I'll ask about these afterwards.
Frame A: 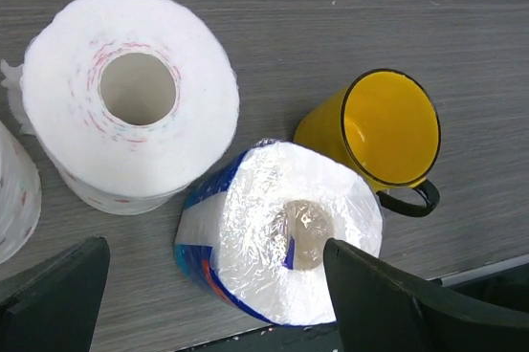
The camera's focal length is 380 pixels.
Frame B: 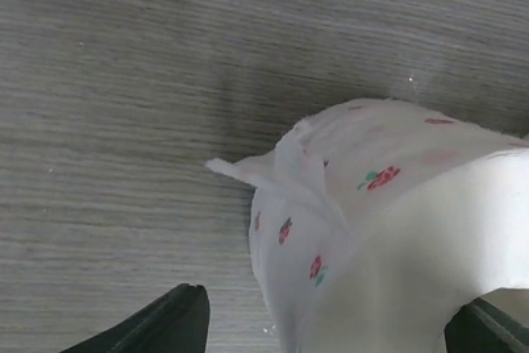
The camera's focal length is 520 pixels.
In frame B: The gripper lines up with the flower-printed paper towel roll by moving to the right.
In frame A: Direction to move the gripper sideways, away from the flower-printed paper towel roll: right.
